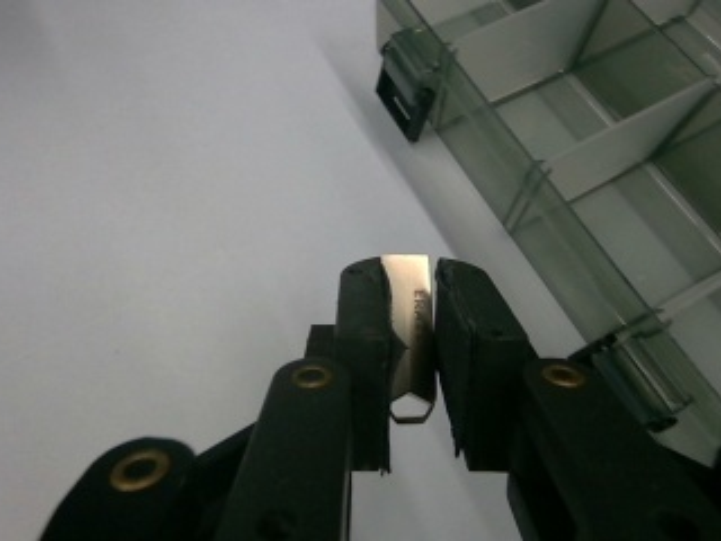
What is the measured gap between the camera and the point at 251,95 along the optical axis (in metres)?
0.196

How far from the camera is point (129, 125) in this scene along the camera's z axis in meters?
0.191

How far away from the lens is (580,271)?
0.449ft

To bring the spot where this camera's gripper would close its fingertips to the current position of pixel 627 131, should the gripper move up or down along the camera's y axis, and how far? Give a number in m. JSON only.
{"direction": "up", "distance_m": 0.049}

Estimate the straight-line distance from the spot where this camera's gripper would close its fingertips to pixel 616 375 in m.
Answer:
0.065

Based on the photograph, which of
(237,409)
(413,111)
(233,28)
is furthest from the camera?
(233,28)

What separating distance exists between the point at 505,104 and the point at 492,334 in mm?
144

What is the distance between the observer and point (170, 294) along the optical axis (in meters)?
0.166

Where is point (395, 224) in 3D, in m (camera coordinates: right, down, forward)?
(0.013, -0.016, 0.174)

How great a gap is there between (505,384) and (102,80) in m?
0.203

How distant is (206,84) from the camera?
0.651 feet

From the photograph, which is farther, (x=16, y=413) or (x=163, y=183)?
(x=163, y=183)

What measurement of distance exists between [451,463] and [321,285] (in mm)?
70

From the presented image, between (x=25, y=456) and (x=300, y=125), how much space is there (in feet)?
0.470

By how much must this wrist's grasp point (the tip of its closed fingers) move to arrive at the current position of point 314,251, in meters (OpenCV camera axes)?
(-0.027, -0.015, 0.058)

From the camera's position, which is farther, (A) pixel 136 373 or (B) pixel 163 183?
(B) pixel 163 183

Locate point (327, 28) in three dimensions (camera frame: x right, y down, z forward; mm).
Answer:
(-14, -104, 208)

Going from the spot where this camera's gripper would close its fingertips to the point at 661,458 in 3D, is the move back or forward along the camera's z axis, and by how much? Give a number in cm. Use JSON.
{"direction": "back", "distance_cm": 5.9}

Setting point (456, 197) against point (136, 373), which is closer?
point (136, 373)

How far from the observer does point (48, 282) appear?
0.168 metres

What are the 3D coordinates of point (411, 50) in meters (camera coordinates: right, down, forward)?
(0.017, -0.072, 0.160)

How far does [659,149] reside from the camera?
171 mm

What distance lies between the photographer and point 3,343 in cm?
16.0

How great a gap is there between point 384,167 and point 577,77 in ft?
0.289

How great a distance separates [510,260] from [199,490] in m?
0.133

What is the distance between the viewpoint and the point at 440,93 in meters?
0.160

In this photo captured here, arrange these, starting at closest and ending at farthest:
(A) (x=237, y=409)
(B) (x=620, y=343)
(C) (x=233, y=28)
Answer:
(B) (x=620, y=343) < (A) (x=237, y=409) < (C) (x=233, y=28)
